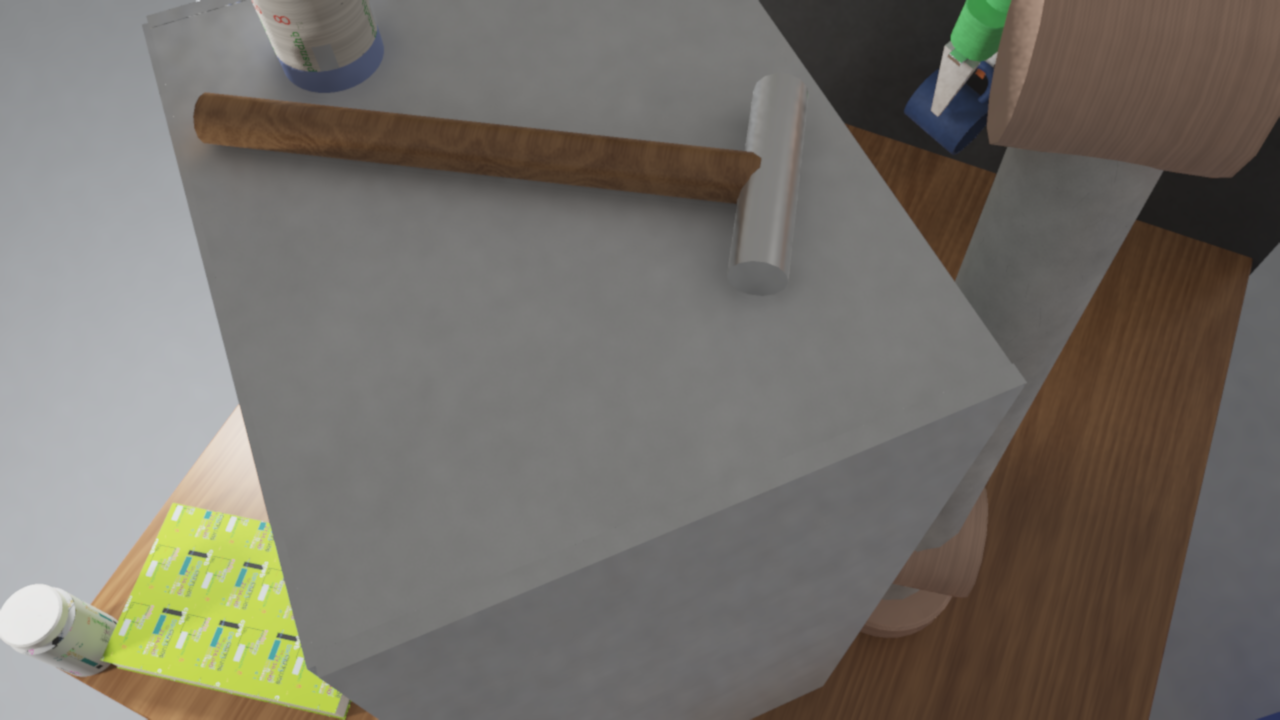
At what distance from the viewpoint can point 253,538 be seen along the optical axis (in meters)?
1.036

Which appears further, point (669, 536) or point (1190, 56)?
point (1190, 56)

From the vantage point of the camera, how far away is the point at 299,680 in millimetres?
965

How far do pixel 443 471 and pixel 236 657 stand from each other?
27.08 inches

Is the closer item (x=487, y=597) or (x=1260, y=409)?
(x=487, y=597)

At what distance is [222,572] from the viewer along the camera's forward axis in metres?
1.019

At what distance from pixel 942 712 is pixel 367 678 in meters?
0.730

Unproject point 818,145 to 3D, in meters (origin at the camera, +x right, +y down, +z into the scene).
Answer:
(0.088, -0.105, 0.493)

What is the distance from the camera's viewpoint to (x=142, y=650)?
982mm

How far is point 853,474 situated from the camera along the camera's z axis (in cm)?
43.5

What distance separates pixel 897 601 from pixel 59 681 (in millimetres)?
1445

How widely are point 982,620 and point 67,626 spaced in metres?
0.876

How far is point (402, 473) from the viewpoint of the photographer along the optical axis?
414mm

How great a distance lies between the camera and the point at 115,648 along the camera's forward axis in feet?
3.228

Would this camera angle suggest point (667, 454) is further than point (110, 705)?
No

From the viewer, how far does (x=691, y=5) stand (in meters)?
0.543

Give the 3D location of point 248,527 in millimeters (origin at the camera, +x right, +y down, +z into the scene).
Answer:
(-405, 173, 1042)
